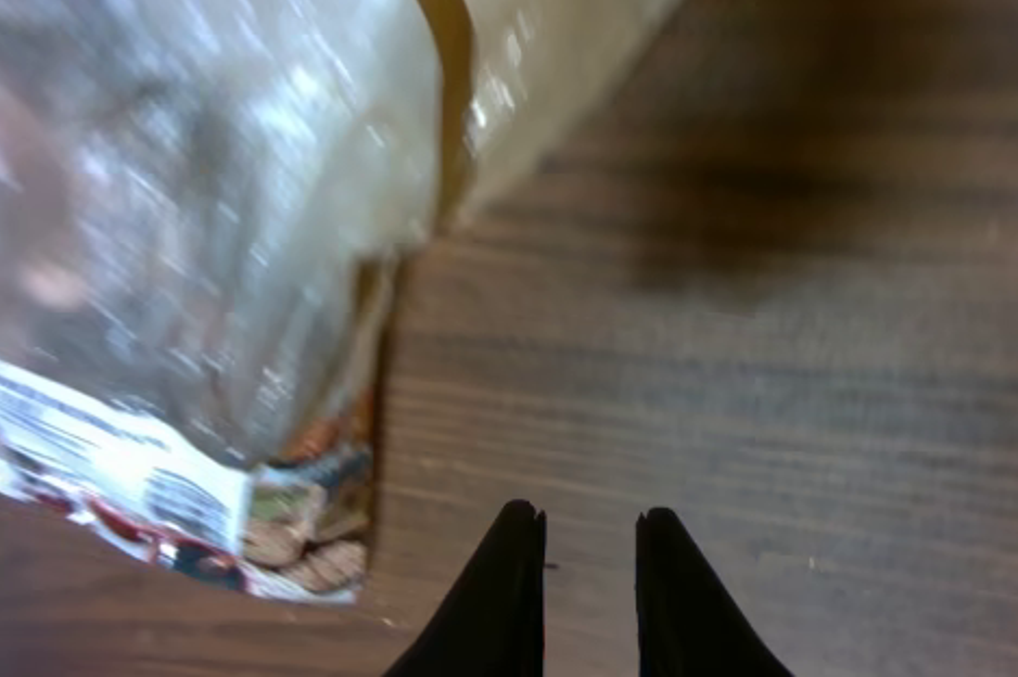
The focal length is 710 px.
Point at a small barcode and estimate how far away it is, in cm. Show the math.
Position in the image: (189, 511)
Edge pixels: (148, 488), (227, 524)
Apparent size = √((227 − 148)² + (524 − 488)²) = 87 px
Actual size ≈ 1.5 cm
Depth = focal length × actual size / apparent size = 710 × 1.5 / 87 = 12.2 cm
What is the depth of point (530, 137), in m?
0.11
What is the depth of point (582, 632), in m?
0.16
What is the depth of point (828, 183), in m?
0.10
